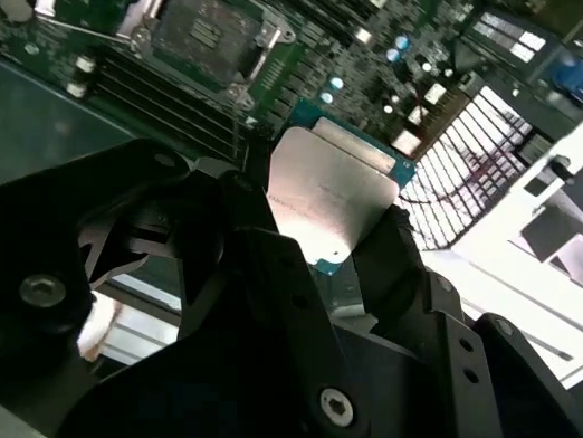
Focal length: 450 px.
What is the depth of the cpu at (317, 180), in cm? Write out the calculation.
Physical size ≈ 4.3 cm
Opposite edges: (275, 148), (376, 224)
Apparent size = √((376 - 275)² + (224 - 148)²) = 126 px
Depth = focal length · physical size / apparent size = 450 · 4.3 / 126 = 15.4 cm
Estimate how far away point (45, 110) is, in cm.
30.8
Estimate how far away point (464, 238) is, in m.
0.198
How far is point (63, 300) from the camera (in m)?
0.063
